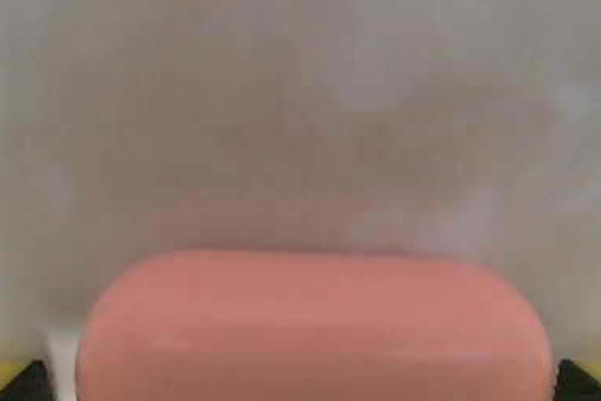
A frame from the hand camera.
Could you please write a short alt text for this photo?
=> A glossy pink object with rounded corners sits on a mottled grey-beige surface, close to a gripper.
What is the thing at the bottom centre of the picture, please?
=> It is a smooth, shiny pink object with rounded corners, possibly a small case.
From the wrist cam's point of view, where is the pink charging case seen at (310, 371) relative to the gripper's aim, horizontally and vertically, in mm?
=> right by 0 mm, then up by 19 mm
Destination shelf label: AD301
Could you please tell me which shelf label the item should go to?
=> AD301
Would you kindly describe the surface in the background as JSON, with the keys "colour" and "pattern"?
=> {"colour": "grey-beige", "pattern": "mottled"}
